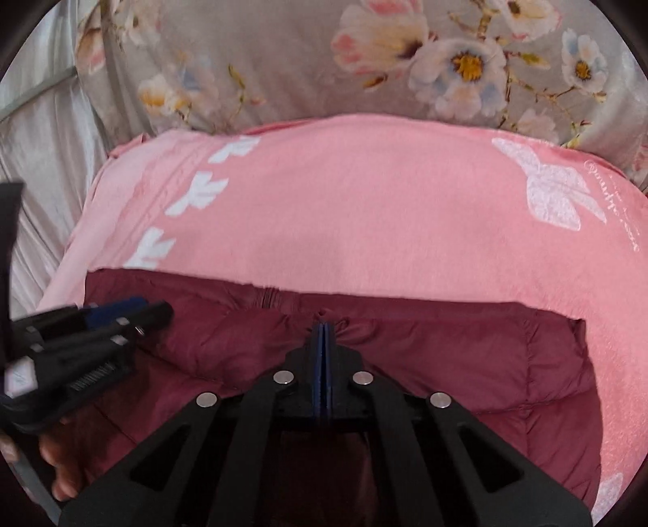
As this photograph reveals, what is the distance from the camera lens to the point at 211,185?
0.392 meters

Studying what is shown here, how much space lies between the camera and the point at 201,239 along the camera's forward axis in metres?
0.302

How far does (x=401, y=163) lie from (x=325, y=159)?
11.9cm

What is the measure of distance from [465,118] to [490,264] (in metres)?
0.387

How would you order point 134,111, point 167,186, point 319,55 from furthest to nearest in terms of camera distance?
point 134,111 → point 167,186 → point 319,55

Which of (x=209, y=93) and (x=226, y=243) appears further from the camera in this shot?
(x=209, y=93)

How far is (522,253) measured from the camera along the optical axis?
207 millimetres

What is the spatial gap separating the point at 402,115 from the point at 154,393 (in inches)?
22.69

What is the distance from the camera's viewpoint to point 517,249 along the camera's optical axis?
212 mm

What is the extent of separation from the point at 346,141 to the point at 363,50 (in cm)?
18.5

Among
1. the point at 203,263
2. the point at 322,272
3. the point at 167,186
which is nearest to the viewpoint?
the point at 322,272

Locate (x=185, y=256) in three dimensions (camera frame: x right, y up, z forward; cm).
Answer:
(-17.7, 0.9, 28.4)

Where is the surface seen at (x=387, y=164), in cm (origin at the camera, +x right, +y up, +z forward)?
(9.3, 14.2, 33.3)

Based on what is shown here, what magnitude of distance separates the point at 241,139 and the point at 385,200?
1.288ft

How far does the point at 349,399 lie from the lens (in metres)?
0.069

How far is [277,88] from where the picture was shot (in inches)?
16.48

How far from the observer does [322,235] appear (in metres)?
0.272

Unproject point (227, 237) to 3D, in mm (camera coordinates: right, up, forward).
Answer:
(-120, 32, 296)

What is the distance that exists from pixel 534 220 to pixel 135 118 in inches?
36.75

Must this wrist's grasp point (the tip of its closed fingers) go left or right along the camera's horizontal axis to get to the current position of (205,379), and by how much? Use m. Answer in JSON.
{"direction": "left", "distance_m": 0.070}

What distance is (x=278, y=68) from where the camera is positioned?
372 millimetres

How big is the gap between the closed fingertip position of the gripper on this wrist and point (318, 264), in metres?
0.123

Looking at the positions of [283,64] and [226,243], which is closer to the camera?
[226,243]

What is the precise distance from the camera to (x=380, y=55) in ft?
1.054

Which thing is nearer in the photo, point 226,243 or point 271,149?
point 226,243

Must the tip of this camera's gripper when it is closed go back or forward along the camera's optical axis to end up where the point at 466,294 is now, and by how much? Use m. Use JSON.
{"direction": "forward", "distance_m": 0.064}

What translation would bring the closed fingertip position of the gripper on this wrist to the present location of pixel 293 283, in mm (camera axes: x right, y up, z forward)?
(-29, 17, 106)
